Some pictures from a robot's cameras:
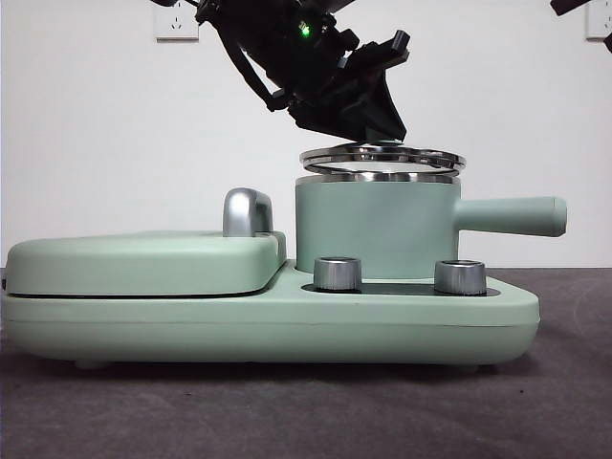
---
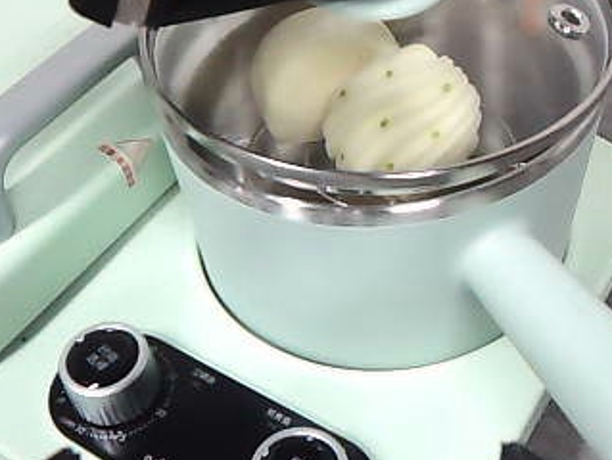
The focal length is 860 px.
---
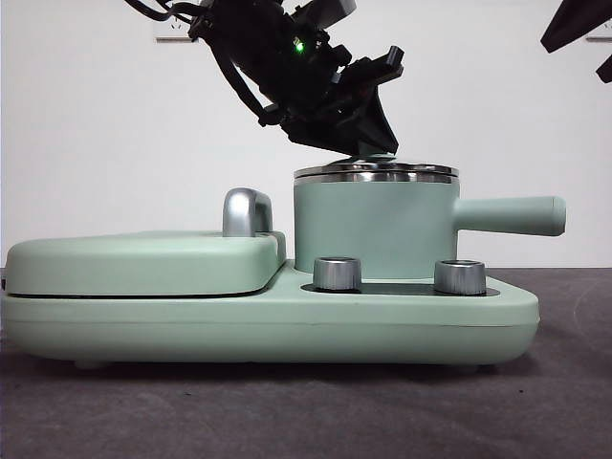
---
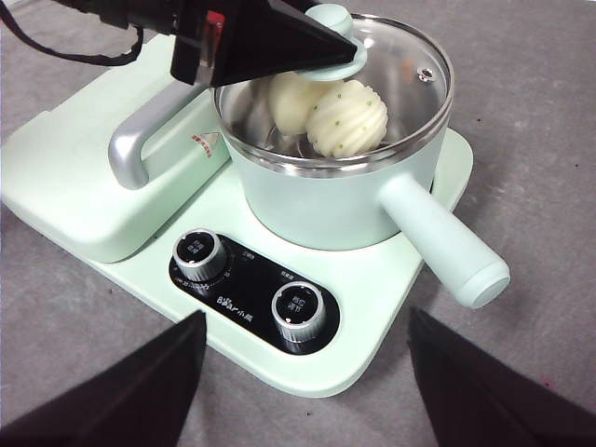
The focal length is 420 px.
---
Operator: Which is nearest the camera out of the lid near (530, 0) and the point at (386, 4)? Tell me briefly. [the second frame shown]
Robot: The point at (386, 4) is closer to the camera.
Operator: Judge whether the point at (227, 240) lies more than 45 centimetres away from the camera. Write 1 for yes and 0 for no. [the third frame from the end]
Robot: 0
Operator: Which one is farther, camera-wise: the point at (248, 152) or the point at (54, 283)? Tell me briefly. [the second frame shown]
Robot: The point at (54, 283) is the farther one.
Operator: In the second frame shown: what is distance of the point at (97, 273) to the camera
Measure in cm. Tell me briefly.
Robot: The camera is 36.0 centimetres from the point at (97, 273).
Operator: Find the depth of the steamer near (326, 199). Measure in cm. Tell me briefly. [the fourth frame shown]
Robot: The depth is 25.8 centimetres.
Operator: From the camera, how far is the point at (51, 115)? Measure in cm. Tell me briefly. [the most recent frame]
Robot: The point at (51, 115) sits about 38.1 centimetres away.
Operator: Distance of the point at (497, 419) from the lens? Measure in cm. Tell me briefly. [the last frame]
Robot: Around 7.4 centimetres.
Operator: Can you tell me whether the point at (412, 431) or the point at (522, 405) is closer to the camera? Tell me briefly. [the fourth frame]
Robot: That's the point at (522, 405).
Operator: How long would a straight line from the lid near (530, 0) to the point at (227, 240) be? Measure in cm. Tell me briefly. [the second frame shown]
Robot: Approximately 14.3 centimetres.
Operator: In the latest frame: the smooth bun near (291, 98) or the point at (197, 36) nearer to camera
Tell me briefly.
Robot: The point at (197, 36), it seems.
